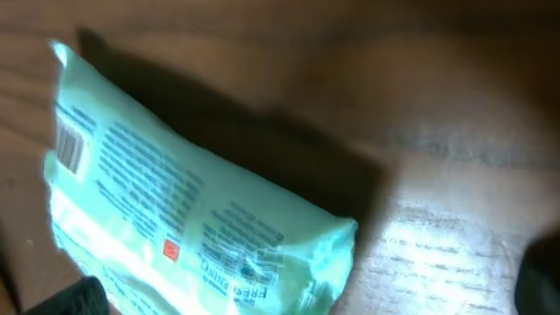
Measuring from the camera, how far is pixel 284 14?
0.11 meters

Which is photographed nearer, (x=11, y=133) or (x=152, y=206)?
(x=152, y=206)

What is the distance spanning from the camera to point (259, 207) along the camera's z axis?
0.10 m

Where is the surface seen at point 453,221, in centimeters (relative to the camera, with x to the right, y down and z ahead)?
(4.4, 1.6, 10.1)

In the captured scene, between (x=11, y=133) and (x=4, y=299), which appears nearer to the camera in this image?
(x=11, y=133)

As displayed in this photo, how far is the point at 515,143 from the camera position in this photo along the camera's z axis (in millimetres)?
88

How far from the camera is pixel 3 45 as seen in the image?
0.18m

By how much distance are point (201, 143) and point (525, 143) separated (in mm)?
96

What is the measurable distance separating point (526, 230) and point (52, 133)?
0.606 ft

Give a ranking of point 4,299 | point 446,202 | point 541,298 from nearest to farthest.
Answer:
point 541,298
point 446,202
point 4,299

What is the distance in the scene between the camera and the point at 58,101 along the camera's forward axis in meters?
0.14

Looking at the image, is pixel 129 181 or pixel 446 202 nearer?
pixel 446 202

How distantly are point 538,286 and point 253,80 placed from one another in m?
0.09

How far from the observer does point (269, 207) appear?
0.343 ft

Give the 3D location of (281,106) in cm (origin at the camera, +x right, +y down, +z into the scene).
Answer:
(0.1, -1.5, 11.8)

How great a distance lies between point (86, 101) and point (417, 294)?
11.8cm

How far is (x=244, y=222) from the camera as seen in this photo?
0.341 ft

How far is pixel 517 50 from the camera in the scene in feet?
0.27

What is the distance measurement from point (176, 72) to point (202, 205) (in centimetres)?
5.0

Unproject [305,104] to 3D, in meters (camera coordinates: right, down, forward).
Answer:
(0.007, -0.015, 0.113)

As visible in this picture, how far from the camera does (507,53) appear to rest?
8.4cm

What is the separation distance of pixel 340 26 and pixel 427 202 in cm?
5.0

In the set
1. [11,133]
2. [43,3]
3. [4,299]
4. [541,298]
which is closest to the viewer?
[541,298]
